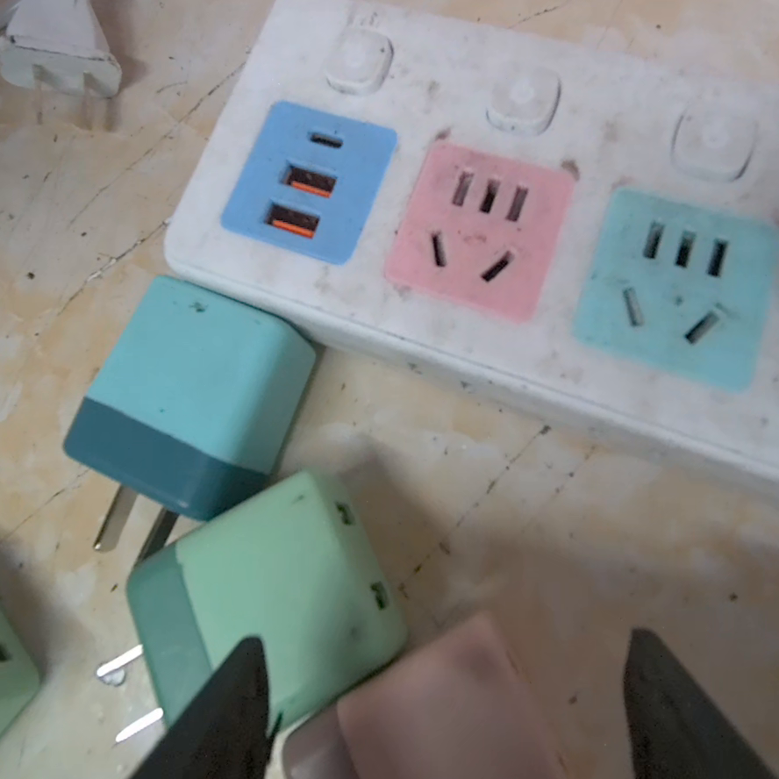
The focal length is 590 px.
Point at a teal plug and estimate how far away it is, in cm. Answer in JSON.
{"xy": [197, 392], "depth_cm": 13.2}
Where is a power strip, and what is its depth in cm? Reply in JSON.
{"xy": [440, 88], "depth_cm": 14.0}
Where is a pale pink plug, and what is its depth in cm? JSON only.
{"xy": [440, 761], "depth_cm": 10.4}
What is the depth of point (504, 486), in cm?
14.3
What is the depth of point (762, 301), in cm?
11.6
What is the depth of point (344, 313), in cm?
12.9
